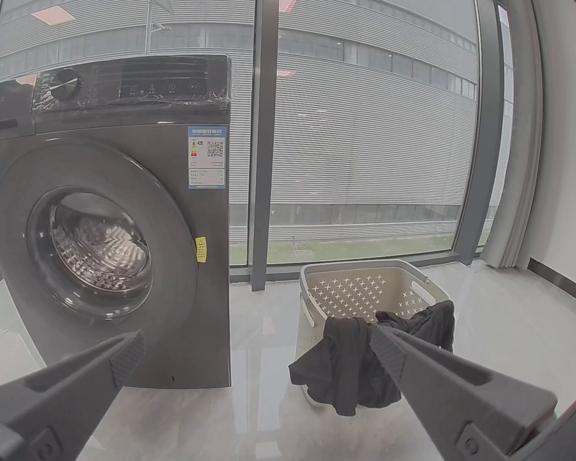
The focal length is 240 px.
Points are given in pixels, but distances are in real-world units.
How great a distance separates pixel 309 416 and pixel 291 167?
3.154ft

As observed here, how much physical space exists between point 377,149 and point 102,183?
1.202m

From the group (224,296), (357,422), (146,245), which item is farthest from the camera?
(357,422)

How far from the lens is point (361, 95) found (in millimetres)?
1047

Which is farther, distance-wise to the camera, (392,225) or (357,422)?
(392,225)

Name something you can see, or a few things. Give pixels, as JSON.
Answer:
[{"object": "washing machine", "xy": [107, 221]}]

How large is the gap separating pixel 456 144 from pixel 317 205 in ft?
3.361

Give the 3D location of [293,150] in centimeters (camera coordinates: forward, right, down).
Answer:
(106.6, 2.9, -36.3)

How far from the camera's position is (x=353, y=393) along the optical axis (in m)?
0.460

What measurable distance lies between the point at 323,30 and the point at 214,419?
1503 mm

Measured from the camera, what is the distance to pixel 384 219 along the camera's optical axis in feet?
4.445

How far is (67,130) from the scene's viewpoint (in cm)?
28.5

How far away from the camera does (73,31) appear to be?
1.898ft

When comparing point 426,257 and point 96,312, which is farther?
point 426,257

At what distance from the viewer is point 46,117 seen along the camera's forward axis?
0.260m

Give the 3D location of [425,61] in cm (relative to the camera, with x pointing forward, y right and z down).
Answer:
(106.2, 79.5, -91.1)

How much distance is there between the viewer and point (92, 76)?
0.269 metres

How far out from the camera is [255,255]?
41.07 inches
